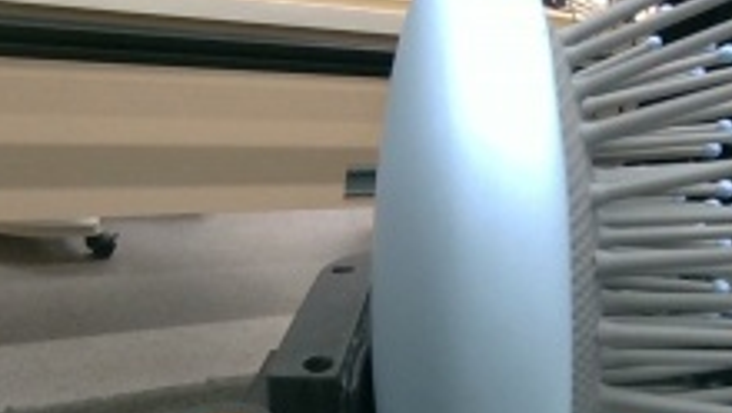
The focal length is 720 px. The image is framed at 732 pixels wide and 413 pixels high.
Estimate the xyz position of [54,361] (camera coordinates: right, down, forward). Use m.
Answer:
(-0.586, 0.298, 1.444)

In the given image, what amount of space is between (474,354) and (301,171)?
1.351 metres

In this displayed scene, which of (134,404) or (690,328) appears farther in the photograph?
(134,404)

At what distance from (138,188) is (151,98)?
0.164 meters

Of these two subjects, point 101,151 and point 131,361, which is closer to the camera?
point 101,151

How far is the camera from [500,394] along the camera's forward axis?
0.062 m

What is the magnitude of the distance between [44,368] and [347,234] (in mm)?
887

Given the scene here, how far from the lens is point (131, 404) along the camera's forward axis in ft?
4.462

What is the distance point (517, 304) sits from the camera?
0.063 meters

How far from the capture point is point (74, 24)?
892mm

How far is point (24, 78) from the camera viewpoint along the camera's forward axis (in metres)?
1.182

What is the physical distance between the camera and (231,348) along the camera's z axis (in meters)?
1.537

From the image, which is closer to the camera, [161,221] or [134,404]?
[134,404]

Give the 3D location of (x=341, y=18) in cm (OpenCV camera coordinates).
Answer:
(-3.6, -31.1, 125.1)

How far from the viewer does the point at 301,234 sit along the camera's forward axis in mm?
2043

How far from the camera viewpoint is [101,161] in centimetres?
128.1

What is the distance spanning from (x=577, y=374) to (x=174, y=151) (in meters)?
1.298
